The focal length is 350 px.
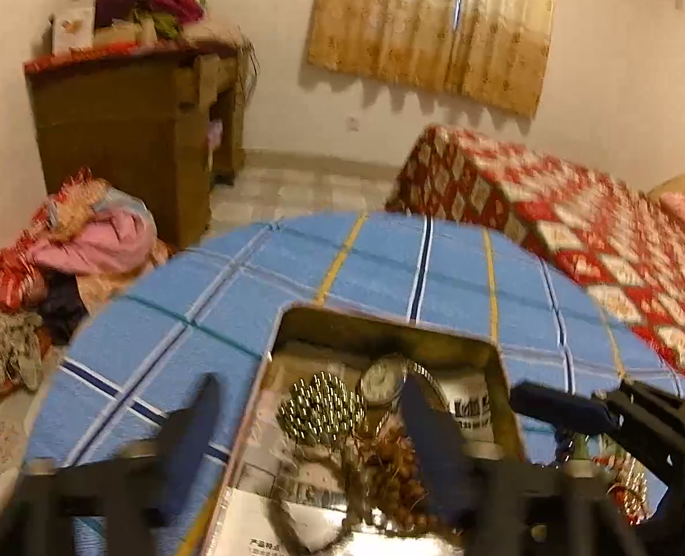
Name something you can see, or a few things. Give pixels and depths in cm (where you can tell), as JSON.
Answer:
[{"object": "shiny metal bead bracelet", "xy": [322, 407]}, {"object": "blue plaid tablecloth", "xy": [248, 284], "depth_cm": 28.5}, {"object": "open metal tin", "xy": [493, 360], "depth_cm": 21.9}, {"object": "red patterned cover", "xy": [592, 238], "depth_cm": 56.6}, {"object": "wristwatch", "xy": [383, 381], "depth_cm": 21.8}, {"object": "orange tassel", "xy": [391, 485], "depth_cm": 16.1}]

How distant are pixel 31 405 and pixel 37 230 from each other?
1.729ft

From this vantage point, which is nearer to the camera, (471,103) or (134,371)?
(134,371)

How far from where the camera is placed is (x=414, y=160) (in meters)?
1.37

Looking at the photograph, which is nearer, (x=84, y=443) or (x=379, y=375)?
(x=84, y=443)

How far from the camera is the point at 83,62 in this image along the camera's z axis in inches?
27.68

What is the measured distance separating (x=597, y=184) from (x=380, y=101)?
1.33m

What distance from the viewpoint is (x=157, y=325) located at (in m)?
0.23

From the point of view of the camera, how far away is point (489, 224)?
30.67 inches

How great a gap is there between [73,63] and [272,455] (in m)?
1.20

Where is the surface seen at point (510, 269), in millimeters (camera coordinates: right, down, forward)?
(196, -10, 380)

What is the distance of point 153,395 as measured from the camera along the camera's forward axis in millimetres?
184

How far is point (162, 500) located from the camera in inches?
2.24

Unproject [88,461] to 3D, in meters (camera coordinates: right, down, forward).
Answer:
(-0.136, 0.100, 0.136)

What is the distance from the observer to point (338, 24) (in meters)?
1.60

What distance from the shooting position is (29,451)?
0.13 metres

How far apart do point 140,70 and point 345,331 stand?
1012mm

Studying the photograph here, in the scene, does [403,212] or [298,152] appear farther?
[298,152]
